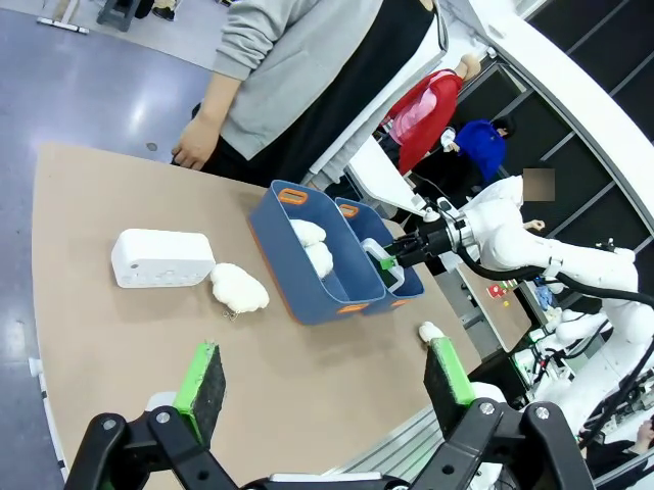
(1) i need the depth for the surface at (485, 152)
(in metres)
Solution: about 3.227 m
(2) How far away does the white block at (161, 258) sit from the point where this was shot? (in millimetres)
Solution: about 427 mm
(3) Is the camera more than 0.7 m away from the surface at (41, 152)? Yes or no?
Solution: no
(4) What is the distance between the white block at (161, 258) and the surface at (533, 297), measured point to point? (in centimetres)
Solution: about 460.5 cm
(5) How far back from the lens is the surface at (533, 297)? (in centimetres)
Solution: about 406.6 cm
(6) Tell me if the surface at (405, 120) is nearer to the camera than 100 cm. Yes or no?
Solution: no
